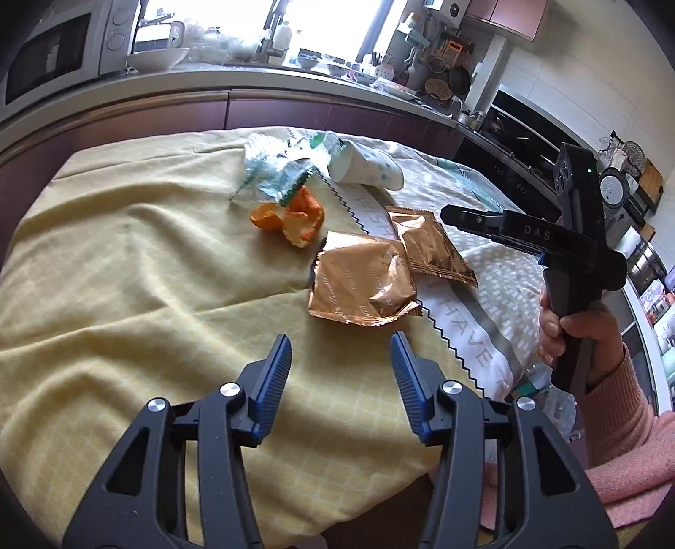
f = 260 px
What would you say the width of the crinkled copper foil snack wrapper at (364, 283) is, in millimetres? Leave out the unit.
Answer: 73
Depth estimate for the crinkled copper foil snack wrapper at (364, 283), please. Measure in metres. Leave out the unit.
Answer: 0.176
